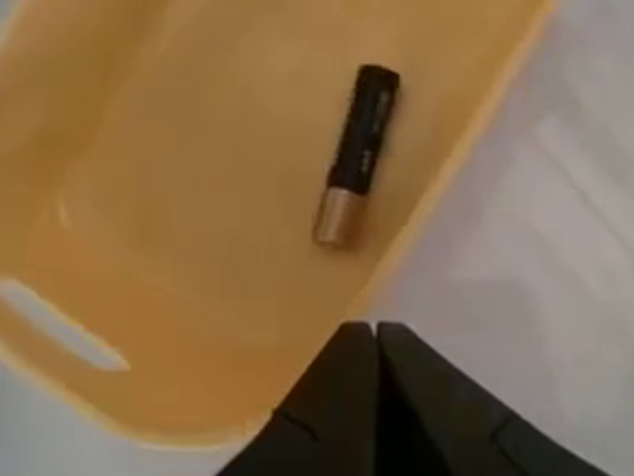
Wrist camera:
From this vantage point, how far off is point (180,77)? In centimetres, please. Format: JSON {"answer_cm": 18.6}
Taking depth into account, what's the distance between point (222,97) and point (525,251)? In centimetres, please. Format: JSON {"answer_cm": 8.4}
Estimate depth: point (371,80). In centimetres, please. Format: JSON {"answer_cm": 16.7}
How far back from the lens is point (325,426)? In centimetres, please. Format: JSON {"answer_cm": 7.0}
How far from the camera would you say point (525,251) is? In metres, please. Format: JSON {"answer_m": 0.167}
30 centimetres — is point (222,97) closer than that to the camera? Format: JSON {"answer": true}
